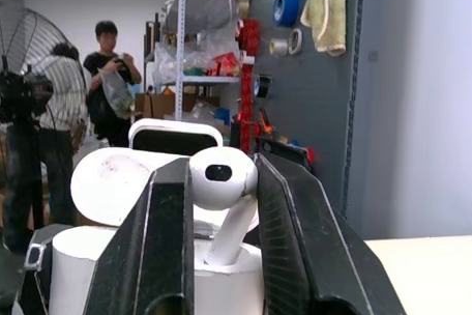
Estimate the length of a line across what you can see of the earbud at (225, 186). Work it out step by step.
Actual size ≈ 2.9 cm
Opposite edges: (220, 147), (236, 259)
Size in the image = √((236 - 220)² + (259 - 147)²) = 113 px
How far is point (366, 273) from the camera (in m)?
0.061
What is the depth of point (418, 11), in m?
0.991
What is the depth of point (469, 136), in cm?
89.6
